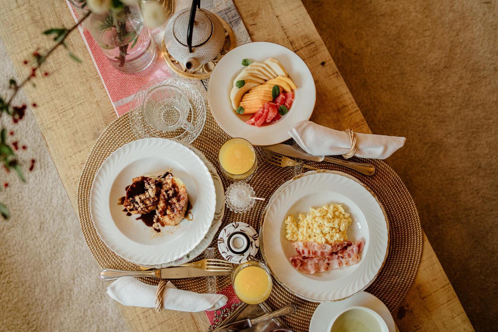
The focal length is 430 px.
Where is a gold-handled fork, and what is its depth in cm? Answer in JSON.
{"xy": [204, 265], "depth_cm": 79.4}
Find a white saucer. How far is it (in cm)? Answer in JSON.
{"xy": [339, 306], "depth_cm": 77.3}
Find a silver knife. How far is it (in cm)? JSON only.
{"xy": [159, 272], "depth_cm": 79.0}
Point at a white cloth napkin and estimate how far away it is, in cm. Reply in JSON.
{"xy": [169, 296], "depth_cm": 78.3}
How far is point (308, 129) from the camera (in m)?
0.78
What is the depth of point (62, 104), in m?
0.86
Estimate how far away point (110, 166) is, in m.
0.80
